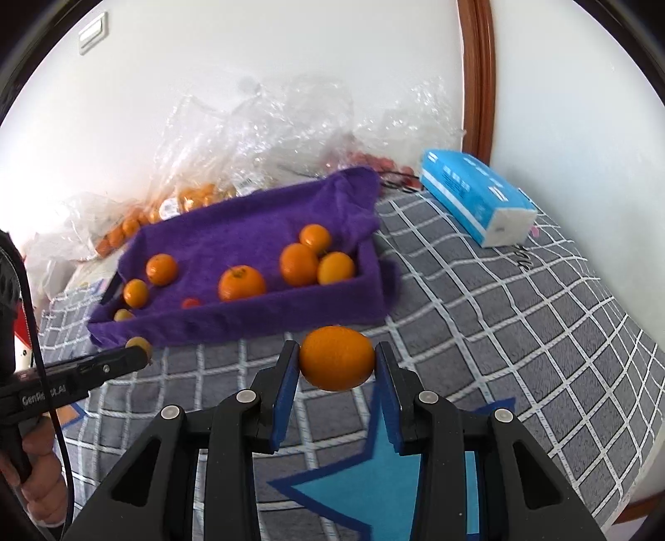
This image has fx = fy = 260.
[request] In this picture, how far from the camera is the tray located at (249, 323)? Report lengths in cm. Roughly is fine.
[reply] 20 cm
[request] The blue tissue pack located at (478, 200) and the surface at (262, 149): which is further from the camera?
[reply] The surface at (262, 149)
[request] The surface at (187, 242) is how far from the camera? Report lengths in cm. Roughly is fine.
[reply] 33 cm
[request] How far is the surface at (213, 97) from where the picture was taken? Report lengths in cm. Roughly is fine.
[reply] 35 cm
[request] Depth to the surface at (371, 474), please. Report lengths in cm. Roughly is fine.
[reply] 12 cm
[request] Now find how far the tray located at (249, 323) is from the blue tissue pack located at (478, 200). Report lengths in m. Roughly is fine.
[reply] 0.26 m
